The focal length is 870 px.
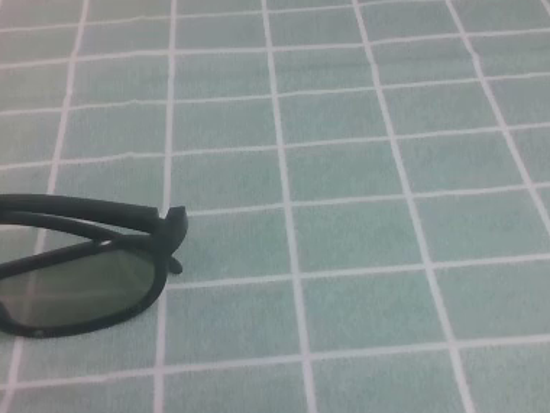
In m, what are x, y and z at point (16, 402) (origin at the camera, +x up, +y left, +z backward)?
(-0.061, 0.081, -0.273)

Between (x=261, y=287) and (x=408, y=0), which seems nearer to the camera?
(x=261, y=287)

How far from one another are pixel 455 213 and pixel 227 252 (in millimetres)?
89

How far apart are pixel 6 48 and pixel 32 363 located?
21.6 cm

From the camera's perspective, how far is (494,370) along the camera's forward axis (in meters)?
0.275

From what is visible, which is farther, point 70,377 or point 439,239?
point 439,239

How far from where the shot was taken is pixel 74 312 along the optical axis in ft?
0.983

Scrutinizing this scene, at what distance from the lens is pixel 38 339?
292mm

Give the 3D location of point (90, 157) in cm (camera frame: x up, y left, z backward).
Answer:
(2.1, 7.8, -37.2)

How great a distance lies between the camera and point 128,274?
1.021ft

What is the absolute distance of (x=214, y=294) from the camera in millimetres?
305

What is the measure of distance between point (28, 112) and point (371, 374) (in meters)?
0.214

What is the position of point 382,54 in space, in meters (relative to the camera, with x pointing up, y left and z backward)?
(0.074, -0.052, -0.427)

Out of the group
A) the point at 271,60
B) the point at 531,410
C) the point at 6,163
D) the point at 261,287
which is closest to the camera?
the point at 531,410

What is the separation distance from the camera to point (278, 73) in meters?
0.418

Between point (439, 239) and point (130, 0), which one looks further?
point (130, 0)

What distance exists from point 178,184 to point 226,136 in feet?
0.121

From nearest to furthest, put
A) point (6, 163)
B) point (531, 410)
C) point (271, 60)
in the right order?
point (531, 410) → point (6, 163) → point (271, 60)

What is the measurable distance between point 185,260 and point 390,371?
0.292ft

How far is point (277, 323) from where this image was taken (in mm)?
294

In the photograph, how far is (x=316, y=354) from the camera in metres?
0.283

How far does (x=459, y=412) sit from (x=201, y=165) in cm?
15.5

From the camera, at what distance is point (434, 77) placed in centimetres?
41.0
